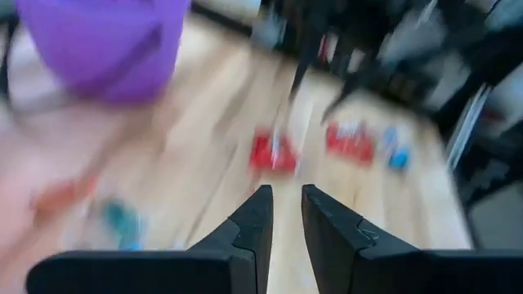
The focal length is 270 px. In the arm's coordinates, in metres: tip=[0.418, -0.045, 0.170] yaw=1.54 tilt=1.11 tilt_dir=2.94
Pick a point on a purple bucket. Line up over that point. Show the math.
Purple bucket: at (97, 45)
Spot straight below the gripper: below the image
Gap right in the image ~ -0.157 m
Gap up in the image ~ 0.189 m
Image right, in the arm's axes = (cos(yaw), sin(yaw)) = (cos(1.54), sin(1.54)) = (0.031, 1.000)
Image up, in the arm's axes = (-sin(yaw), cos(yaw)) = (-1.000, 0.031)
Move = gap right * image right + gap up * image up = -0.157 * (0.031, 1.000) + 0.189 * (-1.000, 0.031) = (-0.194, -0.151) m
Target = tip + move = (0.418, -0.045) + (-0.194, -0.151) = (0.224, -0.196) m
Distance to move = sqrt((-0.194)**2 + (-0.151)**2) = 0.246 m
Lined up before moving (within 0.02 m)? 0.246 >= 0.02, so no
